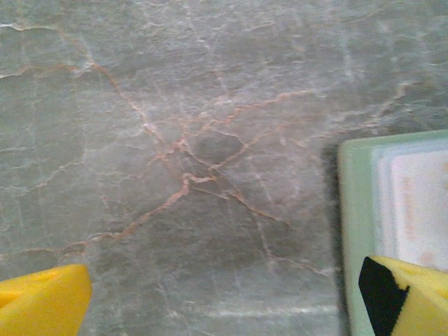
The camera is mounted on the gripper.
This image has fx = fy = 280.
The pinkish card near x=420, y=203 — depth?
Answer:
Around 12.6 cm.
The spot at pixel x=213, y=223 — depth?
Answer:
Around 12.3 cm.
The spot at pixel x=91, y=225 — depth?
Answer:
Around 12.2 cm.
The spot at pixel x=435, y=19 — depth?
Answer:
Around 12.4 cm.
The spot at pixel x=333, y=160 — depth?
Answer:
Around 12.4 cm.
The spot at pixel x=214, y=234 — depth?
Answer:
Around 12.3 cm.
